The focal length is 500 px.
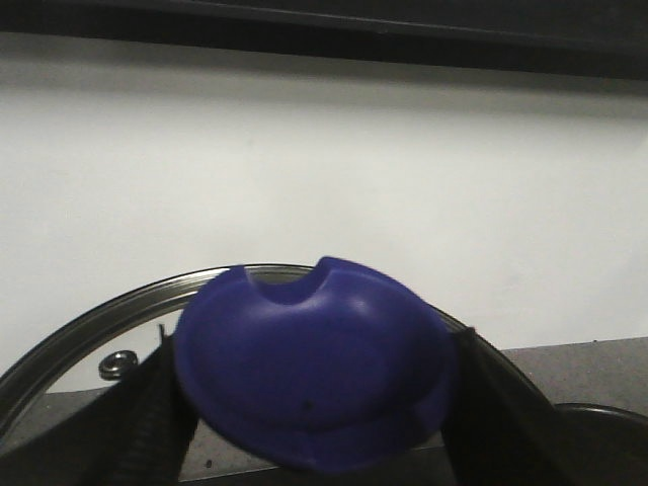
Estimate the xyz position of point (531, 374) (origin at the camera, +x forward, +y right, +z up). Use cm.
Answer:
(51.6, 21.2, -15.5)

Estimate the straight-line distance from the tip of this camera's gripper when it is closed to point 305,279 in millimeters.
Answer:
22

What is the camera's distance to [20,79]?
300mm

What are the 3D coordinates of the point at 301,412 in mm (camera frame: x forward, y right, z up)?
(102, -5, -39)

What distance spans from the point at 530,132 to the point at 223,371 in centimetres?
37.7

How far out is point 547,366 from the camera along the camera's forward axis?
529 mm

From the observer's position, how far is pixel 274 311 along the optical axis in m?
0.12

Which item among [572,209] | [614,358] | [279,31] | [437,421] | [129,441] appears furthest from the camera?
[614,358]

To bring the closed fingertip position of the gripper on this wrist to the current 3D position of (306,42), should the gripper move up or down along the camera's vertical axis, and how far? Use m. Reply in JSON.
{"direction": "up", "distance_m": 0.131}

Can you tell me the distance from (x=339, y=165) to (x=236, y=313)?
0.28 m

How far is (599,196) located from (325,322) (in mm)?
432

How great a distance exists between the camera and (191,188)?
1.188 feet

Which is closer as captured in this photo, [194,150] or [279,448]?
[279,448]

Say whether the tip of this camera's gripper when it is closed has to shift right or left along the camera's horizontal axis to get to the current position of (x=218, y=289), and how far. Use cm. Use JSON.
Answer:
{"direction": "left", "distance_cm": 2.4}

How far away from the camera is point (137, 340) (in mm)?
178

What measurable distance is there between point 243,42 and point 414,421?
22.4 centimetres

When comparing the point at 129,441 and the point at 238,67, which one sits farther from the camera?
the point at 238,67

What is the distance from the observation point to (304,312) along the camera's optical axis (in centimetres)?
11.8

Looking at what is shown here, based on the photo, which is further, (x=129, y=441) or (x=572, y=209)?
(x=572, y=209)

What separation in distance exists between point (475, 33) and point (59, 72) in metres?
0.25

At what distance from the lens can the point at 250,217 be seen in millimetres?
386

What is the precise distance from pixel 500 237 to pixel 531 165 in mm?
71

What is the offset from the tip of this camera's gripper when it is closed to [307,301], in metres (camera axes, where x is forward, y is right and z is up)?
(0.003, -0.004, 0.014)

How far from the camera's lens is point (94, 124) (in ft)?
1.06

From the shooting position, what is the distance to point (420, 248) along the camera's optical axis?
44.2cm

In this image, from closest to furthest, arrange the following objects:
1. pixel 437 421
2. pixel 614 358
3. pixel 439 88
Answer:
pixel 437 421, pixel 439 88, pixel 614 358

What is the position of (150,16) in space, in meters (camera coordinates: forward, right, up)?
(0.245, -0.085, 0.100)
